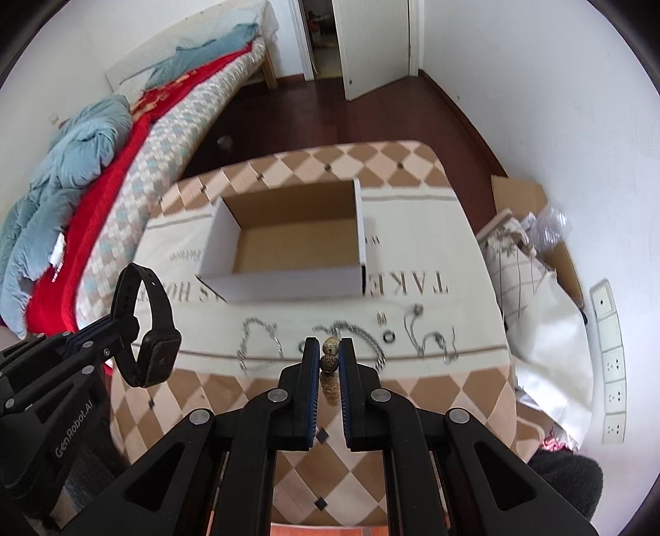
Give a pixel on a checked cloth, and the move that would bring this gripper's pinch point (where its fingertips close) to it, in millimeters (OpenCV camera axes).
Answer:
(421, 396), offset (96, 85, 105)

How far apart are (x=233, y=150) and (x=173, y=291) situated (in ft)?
3.989

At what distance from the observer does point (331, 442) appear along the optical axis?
0.225m

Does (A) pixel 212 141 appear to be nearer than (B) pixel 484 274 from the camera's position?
No

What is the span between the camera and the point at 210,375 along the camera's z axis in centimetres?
27.0

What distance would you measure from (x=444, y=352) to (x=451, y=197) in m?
0.232

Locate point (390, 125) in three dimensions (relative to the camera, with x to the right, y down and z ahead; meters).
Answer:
(0.336, -0.841, 1.163)

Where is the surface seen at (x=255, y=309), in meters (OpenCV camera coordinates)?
(-0.089, 0.035, 0.302)

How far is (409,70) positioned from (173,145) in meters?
1.941

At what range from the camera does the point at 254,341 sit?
284mm

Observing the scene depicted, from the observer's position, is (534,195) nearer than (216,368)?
No

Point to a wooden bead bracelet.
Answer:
[331,363]

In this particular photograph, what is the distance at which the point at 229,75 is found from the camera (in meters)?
0.825

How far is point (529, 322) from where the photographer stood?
46.0 centimetres

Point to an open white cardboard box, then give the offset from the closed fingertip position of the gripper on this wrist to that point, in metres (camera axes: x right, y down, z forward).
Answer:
(289, 285), offset (-0.042, -0.032, 0.140)

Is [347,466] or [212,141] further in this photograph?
[212,141]

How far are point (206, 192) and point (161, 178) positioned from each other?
24.7 centimetres

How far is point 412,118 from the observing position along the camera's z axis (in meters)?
1.186

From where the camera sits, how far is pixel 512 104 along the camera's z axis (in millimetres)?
624

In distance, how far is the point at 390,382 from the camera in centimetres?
24.6
